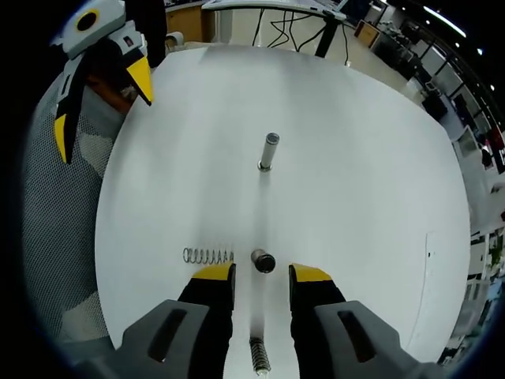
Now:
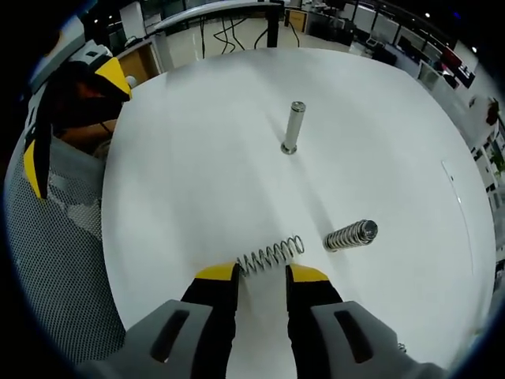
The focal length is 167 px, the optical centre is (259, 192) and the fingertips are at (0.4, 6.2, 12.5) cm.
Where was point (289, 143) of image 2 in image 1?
[264, 163]
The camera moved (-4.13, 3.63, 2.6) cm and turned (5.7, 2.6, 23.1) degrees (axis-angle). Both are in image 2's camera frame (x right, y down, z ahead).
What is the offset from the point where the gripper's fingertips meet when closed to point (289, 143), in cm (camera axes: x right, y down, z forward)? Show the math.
Match in image 1: (264, 163)
Lens distortion: small
With the camera's turn undone = (264, 163) rotated by (-5.7, -2.6, -23.1) degrees = (248, 181)
Shift in x = 248 - 289 = -41 px
Pixels from centre = 248 - 259 = -11 px
Depth = (focal length * move right - pixels from centre * move ahead) / shift = (167 * (-4.13) - (-11) * 2.6) / (-41) = (-689.71 - (-28.6)) / (-41) = -661.11 / (-41) = 16.1 cm
Right of the camera: about 3.1 cm
Down from the camera: about -5.0 cm
Offset = (right, down, depth) - fingertips = (3.1, -5.0, 16.1) - (0.4, 6.2, 12.5) = (2.7, -11.2, 3.6) cm
Between the fingers? no
